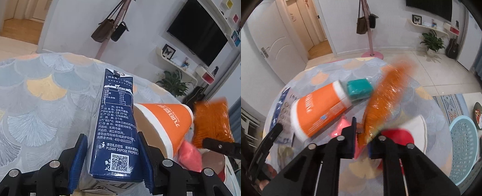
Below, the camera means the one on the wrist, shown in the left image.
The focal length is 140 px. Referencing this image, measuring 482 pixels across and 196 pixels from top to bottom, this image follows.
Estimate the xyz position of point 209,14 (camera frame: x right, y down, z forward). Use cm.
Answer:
(122.8, -114.6, 139.3)

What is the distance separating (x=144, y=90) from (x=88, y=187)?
24.6 centimetres

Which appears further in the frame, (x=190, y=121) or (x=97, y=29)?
(x=97, y=29)

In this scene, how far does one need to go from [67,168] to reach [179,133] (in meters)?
0.150

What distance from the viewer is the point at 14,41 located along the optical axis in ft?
4.583

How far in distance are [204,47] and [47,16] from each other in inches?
83.35

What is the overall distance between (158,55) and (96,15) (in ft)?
3.088

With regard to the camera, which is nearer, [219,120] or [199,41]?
[219,120]

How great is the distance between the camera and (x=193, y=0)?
4.128ft

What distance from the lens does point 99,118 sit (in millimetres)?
113

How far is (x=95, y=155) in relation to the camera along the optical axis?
9.0 cm

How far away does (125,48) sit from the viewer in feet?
5.443

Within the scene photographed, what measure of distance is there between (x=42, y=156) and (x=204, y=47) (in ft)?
7.432

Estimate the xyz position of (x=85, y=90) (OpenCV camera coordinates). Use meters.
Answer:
(-0.055, -0.012, 0.215)

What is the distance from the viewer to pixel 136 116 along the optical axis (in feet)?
0.566

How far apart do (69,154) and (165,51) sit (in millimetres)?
1915

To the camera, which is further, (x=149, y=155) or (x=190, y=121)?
(x=190, y=121)

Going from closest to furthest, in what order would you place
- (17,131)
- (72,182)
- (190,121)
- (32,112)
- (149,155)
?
1. (72,182)
2. (149,155)
3. (17,131)
4. (32,112)
5. (190,121)

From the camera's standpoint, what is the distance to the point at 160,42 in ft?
5.489

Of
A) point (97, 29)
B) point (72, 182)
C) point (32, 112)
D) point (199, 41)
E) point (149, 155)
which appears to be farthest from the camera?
point (199, 41)

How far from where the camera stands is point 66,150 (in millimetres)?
87

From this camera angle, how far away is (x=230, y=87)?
1.991m

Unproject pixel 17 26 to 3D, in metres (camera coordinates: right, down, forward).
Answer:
(-1.733, -1.255, 1.716)
